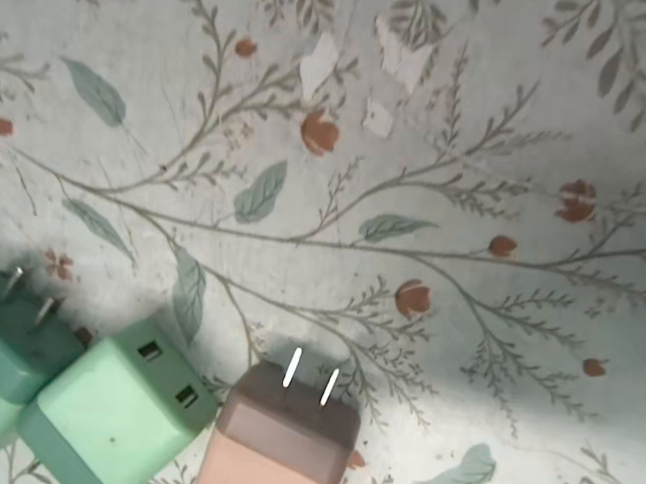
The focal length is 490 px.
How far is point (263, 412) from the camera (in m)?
0.14
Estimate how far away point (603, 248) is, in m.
0.15
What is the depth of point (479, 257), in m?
0.16
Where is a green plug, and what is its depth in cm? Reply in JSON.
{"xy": [125, 409], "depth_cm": 14.9}
